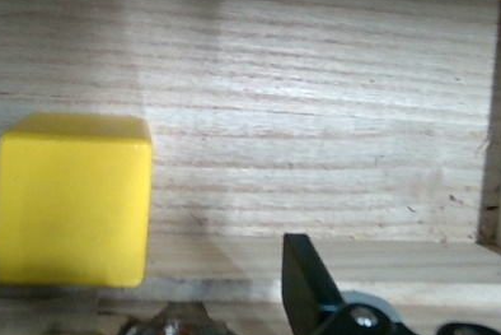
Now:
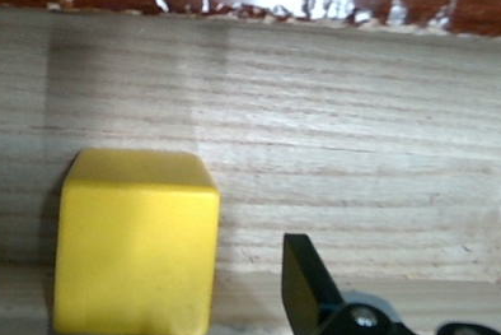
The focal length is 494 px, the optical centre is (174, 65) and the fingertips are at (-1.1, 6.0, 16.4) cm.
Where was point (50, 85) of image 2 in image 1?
out of view
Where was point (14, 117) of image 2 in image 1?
out of view
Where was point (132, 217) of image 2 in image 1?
[67, 169]
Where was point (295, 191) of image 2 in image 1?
[242, 154]
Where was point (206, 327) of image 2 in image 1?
[142, 277]
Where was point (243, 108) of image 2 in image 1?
[189, 73]
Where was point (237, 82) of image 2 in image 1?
[182, 47]
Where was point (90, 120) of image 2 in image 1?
[39, 85]
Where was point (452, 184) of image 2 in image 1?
[396, 146]
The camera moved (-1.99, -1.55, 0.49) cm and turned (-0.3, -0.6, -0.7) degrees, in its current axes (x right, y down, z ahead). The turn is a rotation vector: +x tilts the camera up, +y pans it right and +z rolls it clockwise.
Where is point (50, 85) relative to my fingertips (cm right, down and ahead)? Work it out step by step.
Match in image 1: out of view, so can't triangulate
Depth by eye ≈ 19.6 cm
Right of the camera = (x - centre x) * depth / focal length = (50 - 174) * 19.6 / 494 = -4.9 cm
Down from the camera = (y - centre y) * depth / focal length = (85 - 65) * 19.6 / 494 = 0.8 cm
Offset = (right, down, depth) - fingertips = (-4.9, 0.8, 19.6) - (-1.1, 6.0, 16.4) = (-3.8, -5.2, 3.2) cm
Between the fingers? no
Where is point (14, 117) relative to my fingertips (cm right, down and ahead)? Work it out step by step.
Match in image 1: out of view, so can't triangulate
Depth by eye ≈ 19.5 cm
Right of the camera = (x - centre x) * depth / focal length = (14 - 174) * 19.5 / 494 = -6.3 cm
Down from the camera = (y - centre y) * depth / focal length = (117 - 65) * 19.5 / 494 = 2.1 cm
Offset = (right, down, depth) - fingertips = (-6.3, 2.1, 19.5) - (-1.1, 6.0, 16.4) = (-5.2, -3.9, 3.1) cm
Between the fingers? no
